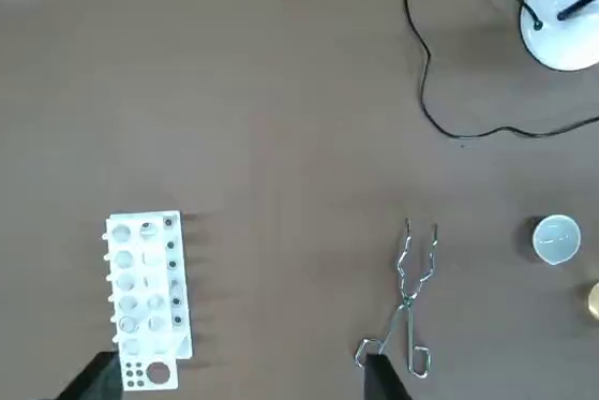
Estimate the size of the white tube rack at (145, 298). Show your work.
True size ≈ 22.6 cm
Opposite edges: (141, 213), (155, 388)
Apparent size = sqrt((155 - 141)^2 + (388 - 213)^2) = 176 px
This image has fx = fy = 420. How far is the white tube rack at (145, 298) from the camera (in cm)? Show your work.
Depth = focal length * true size / apparent size = 420 * 22.6 / 176 = 53.9 cm
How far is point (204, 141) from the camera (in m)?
0.584
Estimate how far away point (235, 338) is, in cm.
61.7
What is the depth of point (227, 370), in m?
0.623
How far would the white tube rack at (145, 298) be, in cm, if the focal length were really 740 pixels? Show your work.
Depth = focal length * true size / apparent size = 740 * 22.6 / 176 = 95.0 cm
